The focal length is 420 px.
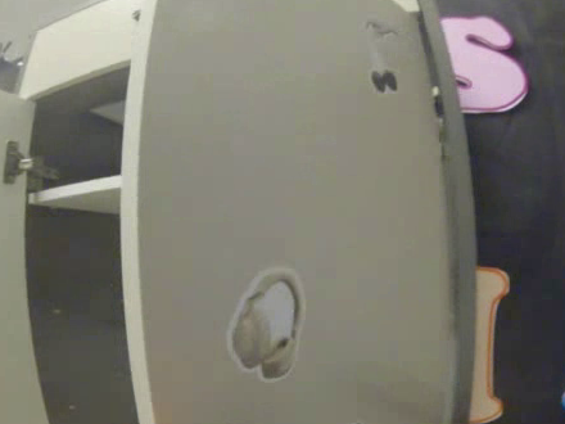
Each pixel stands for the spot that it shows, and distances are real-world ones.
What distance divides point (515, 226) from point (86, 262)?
67.4 centimetres

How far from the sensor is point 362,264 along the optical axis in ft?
0.741

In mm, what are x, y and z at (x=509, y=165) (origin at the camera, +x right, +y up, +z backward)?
(367, 100, -607)

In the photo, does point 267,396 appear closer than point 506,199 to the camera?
Yes

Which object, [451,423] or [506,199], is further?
[506,199]

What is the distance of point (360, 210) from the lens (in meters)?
0.230

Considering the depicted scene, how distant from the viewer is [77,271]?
54.6 cm

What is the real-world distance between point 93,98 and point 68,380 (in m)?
0.441

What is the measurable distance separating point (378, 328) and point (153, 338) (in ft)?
0.475

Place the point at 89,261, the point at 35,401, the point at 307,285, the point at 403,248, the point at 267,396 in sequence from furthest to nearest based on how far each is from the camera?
1. the point at 89,261
2. the point at 35,401
3. the point at 403,248
4. the point at 307,285
5. the point at 267,396

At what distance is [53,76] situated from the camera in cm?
46.2

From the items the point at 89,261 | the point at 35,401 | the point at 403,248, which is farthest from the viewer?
the point at 89,261

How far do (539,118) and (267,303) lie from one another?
2.172 feet

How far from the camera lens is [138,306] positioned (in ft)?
0.432

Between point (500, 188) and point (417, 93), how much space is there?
0.388 metres

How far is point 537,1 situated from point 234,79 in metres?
0.845

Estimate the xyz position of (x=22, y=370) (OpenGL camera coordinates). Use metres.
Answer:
(-0.322, -0.202, -0.398)

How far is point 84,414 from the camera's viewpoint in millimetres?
490

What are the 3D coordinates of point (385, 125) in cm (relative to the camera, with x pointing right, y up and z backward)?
(6.7, 6.7, -26.4)

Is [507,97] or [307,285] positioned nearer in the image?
[307,285]

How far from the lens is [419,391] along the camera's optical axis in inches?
10.29

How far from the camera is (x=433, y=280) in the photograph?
0.287 m

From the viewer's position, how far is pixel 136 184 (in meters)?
0.138
